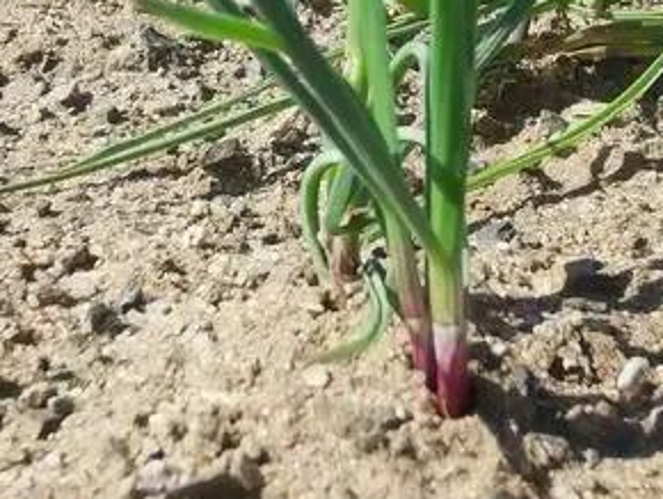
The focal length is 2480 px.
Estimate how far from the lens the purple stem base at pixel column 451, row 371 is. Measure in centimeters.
42.3cm
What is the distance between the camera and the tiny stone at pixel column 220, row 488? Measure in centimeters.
41.6cm
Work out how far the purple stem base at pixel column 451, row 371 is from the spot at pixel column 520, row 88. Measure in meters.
0.146m
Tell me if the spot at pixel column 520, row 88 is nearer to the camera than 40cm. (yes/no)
no
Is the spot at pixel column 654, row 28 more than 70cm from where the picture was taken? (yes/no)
no
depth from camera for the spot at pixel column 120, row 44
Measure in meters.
0.609m
